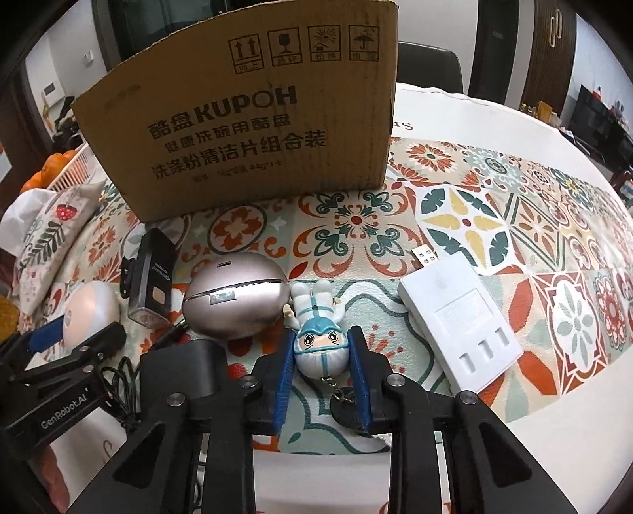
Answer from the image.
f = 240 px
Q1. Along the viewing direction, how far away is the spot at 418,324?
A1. 119 mm.

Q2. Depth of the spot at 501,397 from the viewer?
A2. 98 mm.

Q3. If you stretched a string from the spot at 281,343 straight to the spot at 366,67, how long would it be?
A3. 154 mm.

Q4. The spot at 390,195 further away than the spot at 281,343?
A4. Yes.

